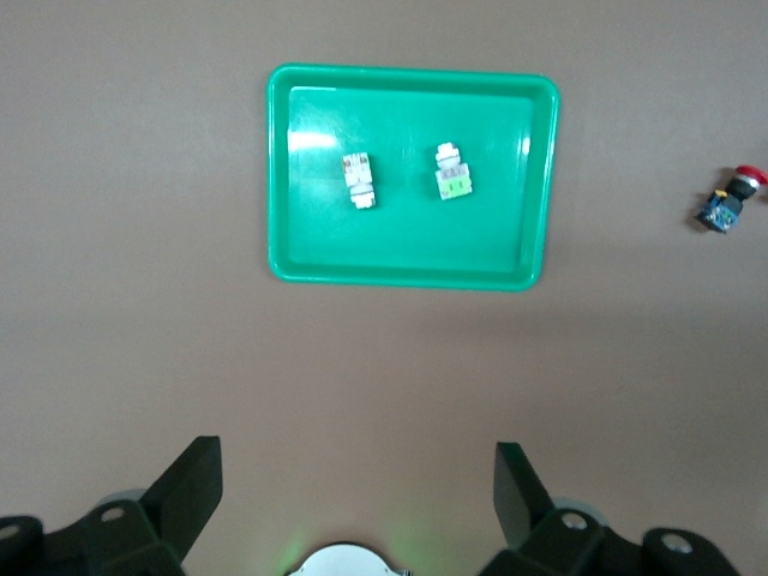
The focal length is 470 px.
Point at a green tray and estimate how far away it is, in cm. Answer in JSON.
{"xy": [478, 240], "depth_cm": 59.4}
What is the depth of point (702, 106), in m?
0.560
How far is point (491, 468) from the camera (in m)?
0.671
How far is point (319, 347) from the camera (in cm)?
62.5
